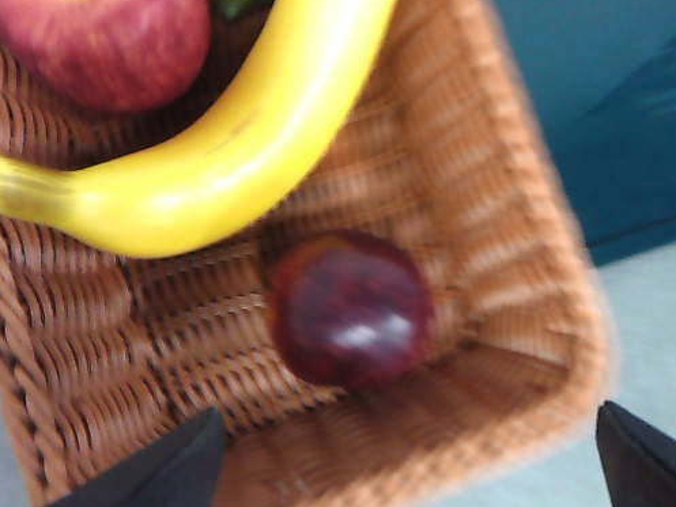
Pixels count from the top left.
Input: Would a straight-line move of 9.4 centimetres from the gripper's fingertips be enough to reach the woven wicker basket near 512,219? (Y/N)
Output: N
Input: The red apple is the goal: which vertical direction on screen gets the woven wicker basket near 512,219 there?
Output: up
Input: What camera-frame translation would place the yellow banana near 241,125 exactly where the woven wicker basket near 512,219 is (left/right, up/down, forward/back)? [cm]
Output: right 10.1, down 3.2, forward 1.9
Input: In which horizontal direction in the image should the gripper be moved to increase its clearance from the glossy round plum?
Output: right
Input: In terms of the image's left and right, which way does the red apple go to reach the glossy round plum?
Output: right
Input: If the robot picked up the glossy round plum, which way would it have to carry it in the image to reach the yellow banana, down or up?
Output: up
